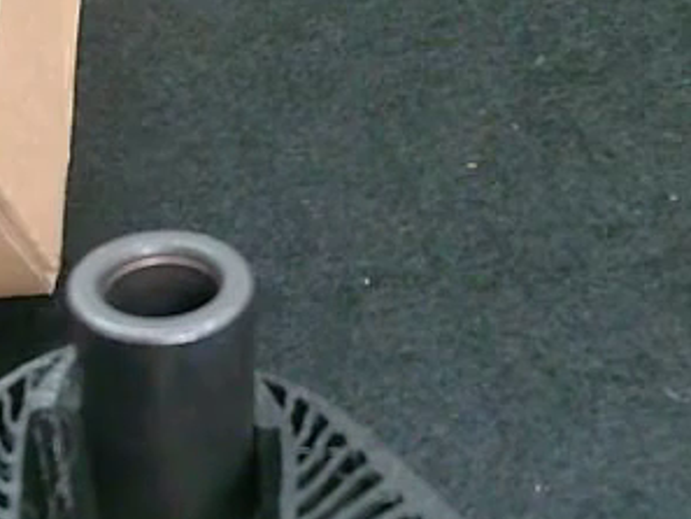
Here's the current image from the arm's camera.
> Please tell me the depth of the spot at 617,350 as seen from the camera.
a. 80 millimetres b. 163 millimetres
b. 163 millimetres
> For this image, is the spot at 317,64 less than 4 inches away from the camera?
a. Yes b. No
b. No
